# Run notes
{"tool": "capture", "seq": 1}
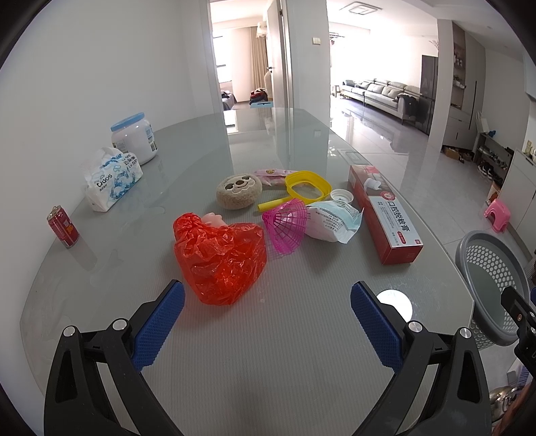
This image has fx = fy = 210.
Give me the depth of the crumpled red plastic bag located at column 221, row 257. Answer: From the viewpoint of this photo, the crumpled red plastic bag located at column 221, row 257 is 18.5 centimetres away.
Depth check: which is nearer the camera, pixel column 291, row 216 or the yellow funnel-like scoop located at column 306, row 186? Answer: Between the yellow funnel-like scoop located at column 306, row 186 and pixel column 291, row 216, the nearer to the camera turns out to be pixel column 291, row 216.
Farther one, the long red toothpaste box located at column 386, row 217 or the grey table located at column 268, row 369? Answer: Of the long red toothpaste box located at column 386, row 217 and the grey table located at column 268, row 369, the more distant from the viewpoint is the long red toothpaste box.
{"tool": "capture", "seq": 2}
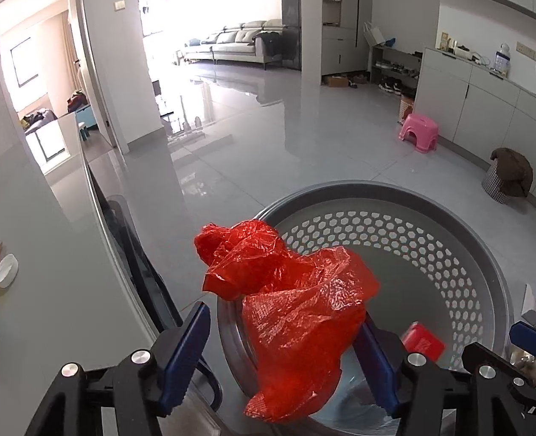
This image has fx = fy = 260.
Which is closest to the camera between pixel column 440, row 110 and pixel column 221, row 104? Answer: Out of pixel column 440, row 110 and pixel column 221, row 104, closest to the camera is pixel column 440, row 110.
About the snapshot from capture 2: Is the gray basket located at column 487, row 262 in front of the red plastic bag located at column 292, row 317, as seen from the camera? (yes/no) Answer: No
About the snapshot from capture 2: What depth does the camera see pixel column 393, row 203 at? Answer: Pixel column 393, row 203 has a depth from the camera of 26.6 centimetres.
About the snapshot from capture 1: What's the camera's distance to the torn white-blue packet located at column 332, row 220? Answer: Seen from the camera, the torn white-blue packet located at column 332, row 220 lies at a depth of 24.6 centimetres.
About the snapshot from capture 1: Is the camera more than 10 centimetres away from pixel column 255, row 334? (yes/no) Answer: Yes
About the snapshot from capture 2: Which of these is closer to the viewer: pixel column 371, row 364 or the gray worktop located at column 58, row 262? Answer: Comparing pixel column 371, row 364 with the gray worktop located at column 58, row 262, the nearer to the camera is pixel column 371, row 364.
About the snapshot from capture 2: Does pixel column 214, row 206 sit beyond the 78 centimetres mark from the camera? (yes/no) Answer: Yes
